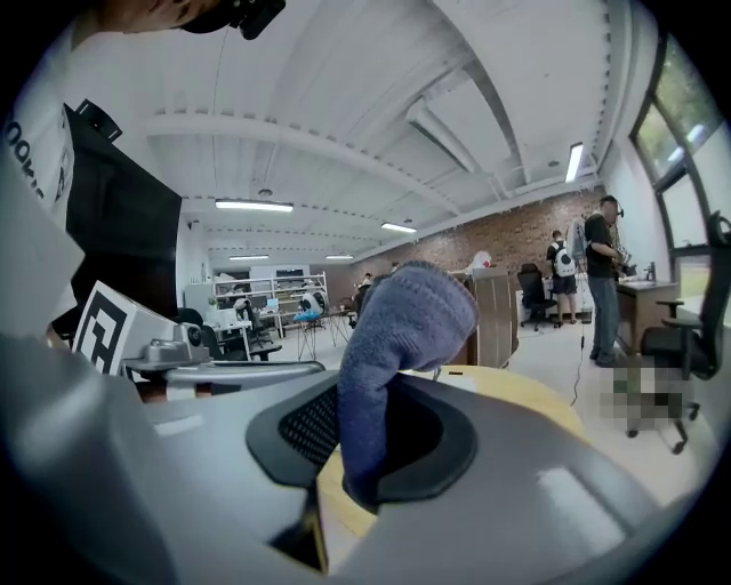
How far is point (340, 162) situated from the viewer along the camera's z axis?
2.165m

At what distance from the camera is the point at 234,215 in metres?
2.832

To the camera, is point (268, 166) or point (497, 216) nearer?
point (268, 166)

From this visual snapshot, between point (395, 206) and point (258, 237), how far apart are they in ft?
11.777

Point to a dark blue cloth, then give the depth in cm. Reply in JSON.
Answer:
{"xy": [393, 342], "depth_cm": 7.6}

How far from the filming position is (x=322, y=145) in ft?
5.438

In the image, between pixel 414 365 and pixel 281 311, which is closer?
pixel 414 365

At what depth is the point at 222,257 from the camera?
4.332 metres

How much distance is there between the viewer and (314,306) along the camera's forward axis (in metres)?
2.693

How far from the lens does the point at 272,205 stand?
2.220 meters

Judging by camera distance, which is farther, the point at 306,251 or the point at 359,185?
the point at 306,251

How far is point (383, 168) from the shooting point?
2272 millimetres

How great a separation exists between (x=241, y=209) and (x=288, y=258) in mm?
2344

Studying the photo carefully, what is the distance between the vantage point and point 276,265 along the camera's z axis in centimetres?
483.7

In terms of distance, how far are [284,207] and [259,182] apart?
0.595m

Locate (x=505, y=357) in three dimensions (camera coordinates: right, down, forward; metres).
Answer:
(1.274, 0.660, 1.275)

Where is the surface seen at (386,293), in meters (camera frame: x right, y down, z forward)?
(0.010, 0.004, 0.093)

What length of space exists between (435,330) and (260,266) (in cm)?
572.6
